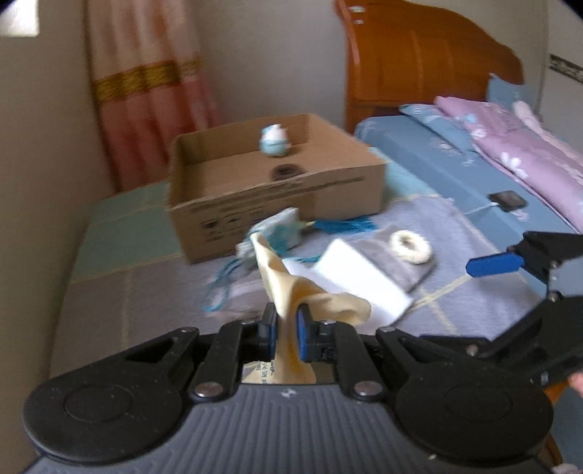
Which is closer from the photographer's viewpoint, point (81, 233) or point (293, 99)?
point (81, 233)

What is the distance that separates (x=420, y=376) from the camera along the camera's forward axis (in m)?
0.061

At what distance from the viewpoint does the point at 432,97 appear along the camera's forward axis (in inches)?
41.90

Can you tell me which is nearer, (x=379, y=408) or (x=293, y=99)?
(x=379, y=408)

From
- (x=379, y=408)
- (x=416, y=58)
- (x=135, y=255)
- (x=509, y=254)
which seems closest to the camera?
(x=379, y=408)

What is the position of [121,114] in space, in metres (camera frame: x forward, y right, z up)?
(0.531, -0.422, 0.331)

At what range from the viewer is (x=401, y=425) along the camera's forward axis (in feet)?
0.151

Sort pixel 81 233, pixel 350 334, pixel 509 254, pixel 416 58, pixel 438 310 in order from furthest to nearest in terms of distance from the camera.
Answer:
pixel 416 58
pixel 81 233
pixel 438 310
pixel 509 254
pixel 350 334

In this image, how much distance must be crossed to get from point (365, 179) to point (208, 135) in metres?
0.290

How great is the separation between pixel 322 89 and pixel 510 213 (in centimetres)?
93.7

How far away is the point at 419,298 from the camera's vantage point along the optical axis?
0.808 ft

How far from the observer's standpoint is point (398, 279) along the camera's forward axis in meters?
0.253

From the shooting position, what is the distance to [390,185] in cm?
40.4

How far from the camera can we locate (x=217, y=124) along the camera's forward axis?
0.828m

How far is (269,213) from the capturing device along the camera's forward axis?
0.285 m

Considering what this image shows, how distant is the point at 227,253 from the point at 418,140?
34.82 inches

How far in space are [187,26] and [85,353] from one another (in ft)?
2.539

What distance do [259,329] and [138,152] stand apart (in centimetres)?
68.7

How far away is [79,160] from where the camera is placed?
0.404 m

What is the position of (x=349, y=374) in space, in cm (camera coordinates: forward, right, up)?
(6.5, 1.6, -3.4)

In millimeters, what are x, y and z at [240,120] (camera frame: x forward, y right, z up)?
(1052, -204, 529)

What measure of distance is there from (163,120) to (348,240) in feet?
1.896
